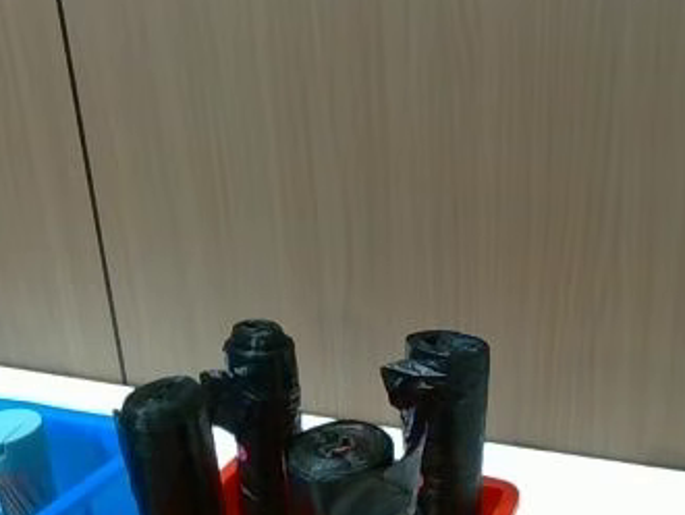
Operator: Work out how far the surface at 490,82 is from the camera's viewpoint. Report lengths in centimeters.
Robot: About 57 cm
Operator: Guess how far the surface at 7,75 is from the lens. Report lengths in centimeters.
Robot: About 74 cm
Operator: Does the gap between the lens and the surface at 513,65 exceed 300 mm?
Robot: Yes
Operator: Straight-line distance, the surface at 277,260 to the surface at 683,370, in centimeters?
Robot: About 33 cm
